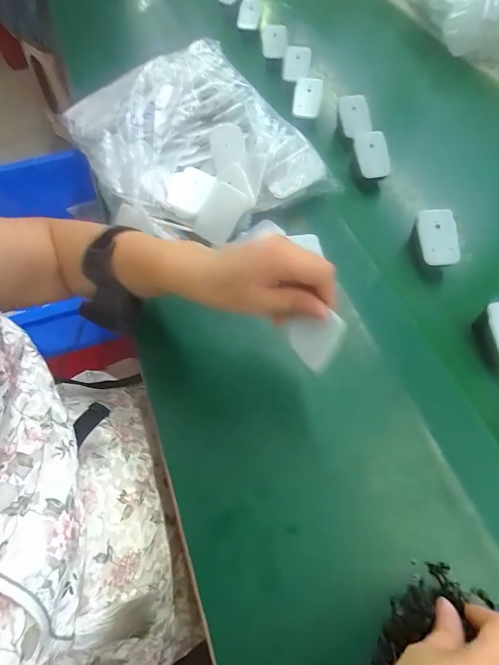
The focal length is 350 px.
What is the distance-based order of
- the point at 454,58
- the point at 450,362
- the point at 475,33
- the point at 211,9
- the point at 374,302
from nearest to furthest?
the point at 450,362, the point at 374,302, the point at 475,33, the point at 454,58, the point at 211,9

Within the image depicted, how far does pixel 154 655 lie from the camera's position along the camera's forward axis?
34.9 centimetres

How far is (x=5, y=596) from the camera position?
184mm

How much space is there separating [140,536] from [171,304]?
9.02 inches

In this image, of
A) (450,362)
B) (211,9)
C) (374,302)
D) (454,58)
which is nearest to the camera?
(450,362)

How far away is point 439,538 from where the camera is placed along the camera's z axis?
0.972ft

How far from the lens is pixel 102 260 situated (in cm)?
31.2

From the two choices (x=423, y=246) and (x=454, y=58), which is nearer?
(x=423, y=246)

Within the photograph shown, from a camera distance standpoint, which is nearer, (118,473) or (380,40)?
(118,473)

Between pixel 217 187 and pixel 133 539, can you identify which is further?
pixel 217 187

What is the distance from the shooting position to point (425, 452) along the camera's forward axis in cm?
33.5

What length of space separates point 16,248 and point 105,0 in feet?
2.72

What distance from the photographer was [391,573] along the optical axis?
0.934 feet

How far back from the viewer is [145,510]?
1.121 feet

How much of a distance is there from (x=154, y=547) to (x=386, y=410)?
0.27 metres

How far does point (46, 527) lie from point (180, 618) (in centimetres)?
23.8

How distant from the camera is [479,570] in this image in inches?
11.15

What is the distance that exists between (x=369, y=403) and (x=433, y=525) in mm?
116

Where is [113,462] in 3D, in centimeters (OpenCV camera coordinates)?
(-13.5, 12.8, 34.2)

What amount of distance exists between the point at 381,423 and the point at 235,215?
0.27m

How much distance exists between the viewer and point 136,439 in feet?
1.25

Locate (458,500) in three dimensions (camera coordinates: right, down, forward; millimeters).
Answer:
(189, 152, 314)

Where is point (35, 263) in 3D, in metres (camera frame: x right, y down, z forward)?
(-0.201, -0.064, 0.325)
